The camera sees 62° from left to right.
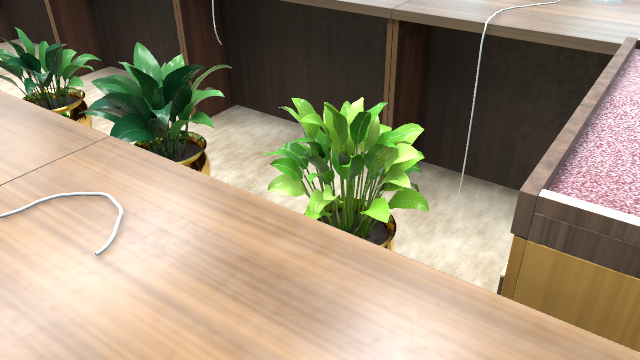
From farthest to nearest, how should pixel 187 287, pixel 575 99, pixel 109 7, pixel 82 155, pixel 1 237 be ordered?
pixel 109 7 > pixel 575 99 > pixel 82 155 > pixel 1 237 > pixel 187 287

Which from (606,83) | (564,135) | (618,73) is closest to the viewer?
(564,135)

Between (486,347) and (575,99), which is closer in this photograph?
(486,347)

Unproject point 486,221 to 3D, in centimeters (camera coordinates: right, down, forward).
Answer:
(64.6, 16.1, 205.6)

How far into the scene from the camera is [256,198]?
85.7 cm

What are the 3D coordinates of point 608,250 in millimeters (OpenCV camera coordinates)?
(384, 94, 706)

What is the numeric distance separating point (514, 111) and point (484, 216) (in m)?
0.422

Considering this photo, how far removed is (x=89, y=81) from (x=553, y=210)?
3.268 m

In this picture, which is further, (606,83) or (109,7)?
(109,7)

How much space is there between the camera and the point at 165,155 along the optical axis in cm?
207.3

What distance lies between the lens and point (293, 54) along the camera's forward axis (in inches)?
100.77

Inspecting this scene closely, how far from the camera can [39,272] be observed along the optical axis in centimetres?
71.3

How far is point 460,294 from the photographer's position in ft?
2.186

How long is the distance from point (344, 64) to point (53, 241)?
1822mm

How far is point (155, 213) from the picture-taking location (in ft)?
2.708

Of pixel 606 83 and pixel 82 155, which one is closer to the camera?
pixel 82 155

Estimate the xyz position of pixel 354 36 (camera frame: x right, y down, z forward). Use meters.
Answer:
(0.151, -0.627, 2.312)

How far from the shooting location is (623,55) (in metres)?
1.207

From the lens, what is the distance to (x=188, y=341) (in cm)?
60.9

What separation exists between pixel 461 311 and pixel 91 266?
1.612ft

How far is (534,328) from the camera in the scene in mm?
618

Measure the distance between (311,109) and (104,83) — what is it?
0.889 metres

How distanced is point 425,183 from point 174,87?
111.7 cm
